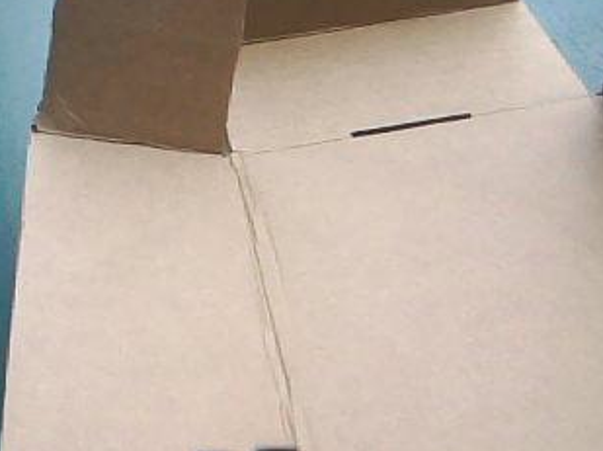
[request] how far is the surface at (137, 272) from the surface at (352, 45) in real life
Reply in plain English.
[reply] Best guess: 19.9 cm.
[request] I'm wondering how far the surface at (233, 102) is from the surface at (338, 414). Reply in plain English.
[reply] Estimated: 21.1 cm.
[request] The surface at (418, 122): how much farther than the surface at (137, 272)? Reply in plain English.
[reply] Looks like 7.8 cm.
